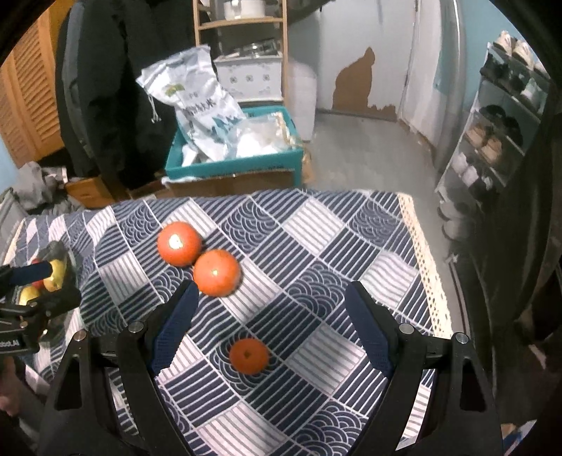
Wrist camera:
How far away from the viewer does the surface at (x=383, y=298) sit? Answer in a sentence.
Answer:
It's 26.2 centimetres away.
Please report the distance between the lens and the surface at (x=196, y=82). Tell me briefly.
Answer:
Around 48.1 centimetres.
When you look at this photo, can you tell me which of the two, the surface at (x=301, y=353) or the surface at (x=261, y=154), is positioned farther away from the camera that took it? Answer in a sentence.
Answer:
The surface at (x=261, y=154) is the more distant one.
The surface at (x=153, y=145) and the surface at (x=142, y=65): which one is nearer to the camera? Answer in a sentence.
Answer:
The surface at (x=142, y=65) is the nearer one.
distance from camera to the surface at (x=257, y=103)? Answer in a sentence.
Answer:
I'd say 65.9 centimetres.
From the surface at (x=261, y=154), how far is the surface at (x=142, y=65)? Tell me briefly.
Answer:
approx 45.1 centimetres
